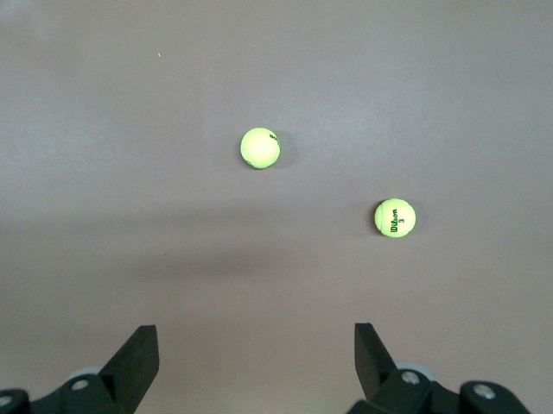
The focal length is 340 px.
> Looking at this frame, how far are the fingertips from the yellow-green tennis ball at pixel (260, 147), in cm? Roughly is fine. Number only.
42
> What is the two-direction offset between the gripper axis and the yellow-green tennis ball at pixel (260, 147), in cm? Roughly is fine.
left 2 and up 11
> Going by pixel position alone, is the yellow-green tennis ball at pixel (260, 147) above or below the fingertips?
above
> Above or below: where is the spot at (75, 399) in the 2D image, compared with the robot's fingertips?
below
